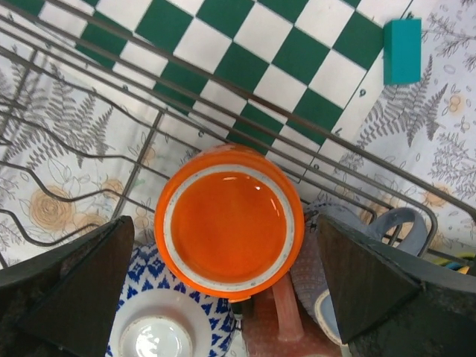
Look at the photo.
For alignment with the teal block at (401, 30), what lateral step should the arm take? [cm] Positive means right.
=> +14.1
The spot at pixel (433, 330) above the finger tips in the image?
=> no
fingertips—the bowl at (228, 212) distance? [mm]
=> 23
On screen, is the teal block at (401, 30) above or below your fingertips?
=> above
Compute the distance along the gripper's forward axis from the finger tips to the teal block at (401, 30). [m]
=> 0.175
